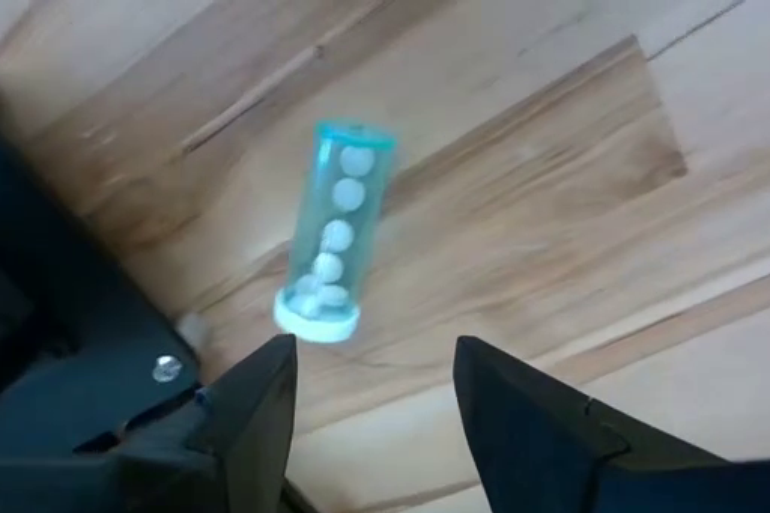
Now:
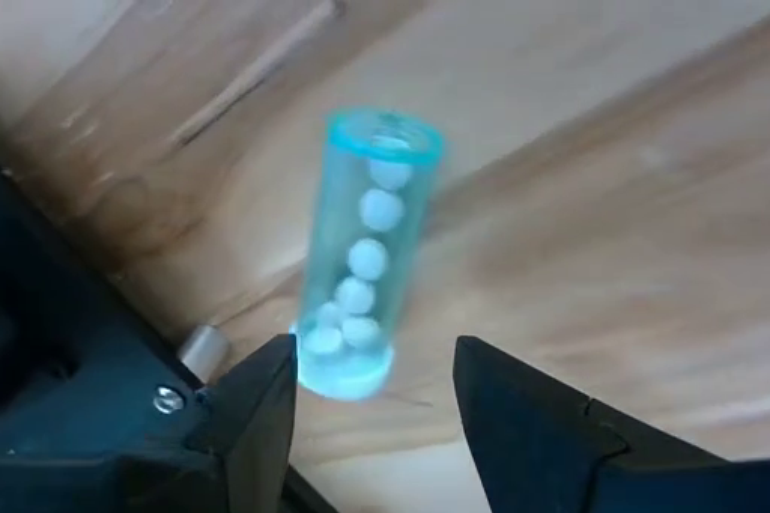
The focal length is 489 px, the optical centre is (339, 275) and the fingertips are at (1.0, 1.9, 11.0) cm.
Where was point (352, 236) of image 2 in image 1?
[326, 218]
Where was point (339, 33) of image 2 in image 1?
[321, 67]
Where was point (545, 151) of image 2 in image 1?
[459, 150]
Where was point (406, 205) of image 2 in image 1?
[368, 189]
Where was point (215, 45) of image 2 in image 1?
[227, 73]
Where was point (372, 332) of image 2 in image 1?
[341, 296]
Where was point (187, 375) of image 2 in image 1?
[184, 344]
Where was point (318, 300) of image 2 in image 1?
[298, 273]
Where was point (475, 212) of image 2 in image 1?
[413, 198]
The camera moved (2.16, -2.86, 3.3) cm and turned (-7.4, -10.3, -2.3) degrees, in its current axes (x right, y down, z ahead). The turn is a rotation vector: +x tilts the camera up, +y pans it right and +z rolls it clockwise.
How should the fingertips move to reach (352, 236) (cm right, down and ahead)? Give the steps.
Match in image 1: (326, 218)
Lens distortion: small
Without the rotation = (326, 218) rotated by (7.4, 10.3, 2.3) degrees = (419, 153)
Parallax in y = 153 - 236 = -83 px
Pixels from centre = 153 - 275 = -122 px
Depth = (focal length · move down - pixels from centre · move ahead) / parallax = (489 · (-2.86) - (-122) · 3.3) / (-83) = (-1398.54 - (-402.6)) / (-83) = -995.94 / (-83) = 12.0 cm
Right of the camera = (x - centre x) · depth / focal length = (352 - 339) · 12.0 / 489 = 0.3 cm
Down from the camera = (y - centre y) · depth / focal length = (236 - 275) · 12.0 / 489 = -1.0 cm
From the fingertips = (right, down, depth) - fingertips = (0.3, -1.0, 12.0) - (1.0, 1.9, 11.0) = (-0.7, -2.9, 1.0) cm
Is that point where the fingertips would close? no
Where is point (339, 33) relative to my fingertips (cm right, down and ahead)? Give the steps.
Match in image 1: (321, 67)
Lens distortion: small
Without the rotation = (321, 67) rotated by (7.4, 10.3, 2.3) degrees = (422, -14)
Parallax in x = 422 - 339 = 83 px
Pixels from centre = 422 - 339 = 83 px
Depth = (focal length · move right - pixels from centre · move ahead) / parallax = (489 · 2.16 - 83 · 3.3) / 83 = (1056.24 - 273.9) / 83 = 782.34 / 83 = 9.4 cm
Right of the camera = (x - centre x) · depth / focal length = (339 - 339) · 9.4 / 489 = 0.0 cm
Down from the camera = (y - centre y) · depth / focal length = (33 - 275) · 9.4 / 489 = -4.7 cm
From the fingertips = (right, down, depth) - fingertips = (0.0, -4.7, 9.4) - (1.0, 1.9, 11.0) = (-1.0, -6.6, -1.6) cm
Is that point where the fingertips would close? no
